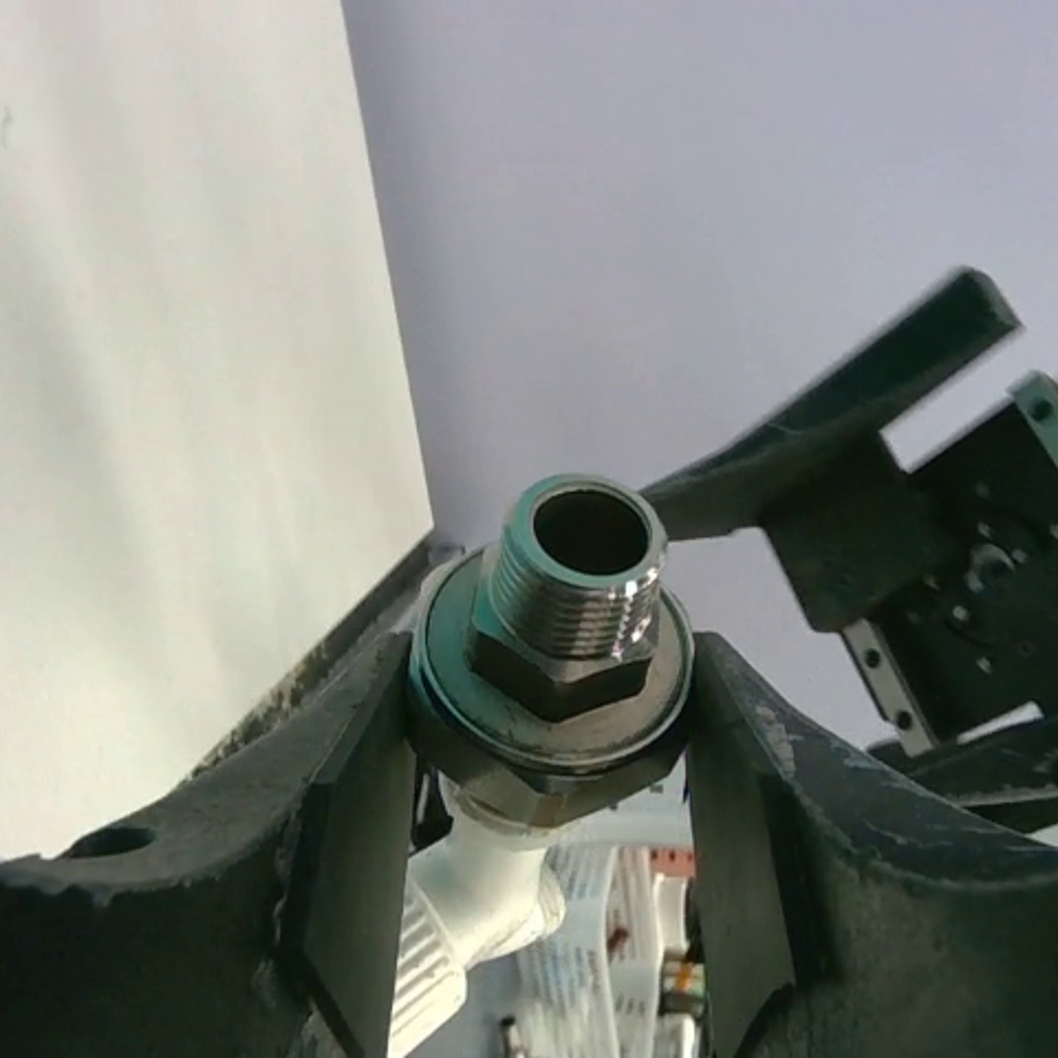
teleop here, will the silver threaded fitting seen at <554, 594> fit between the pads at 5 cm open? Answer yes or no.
yes
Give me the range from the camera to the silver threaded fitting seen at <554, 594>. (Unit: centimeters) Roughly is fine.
11
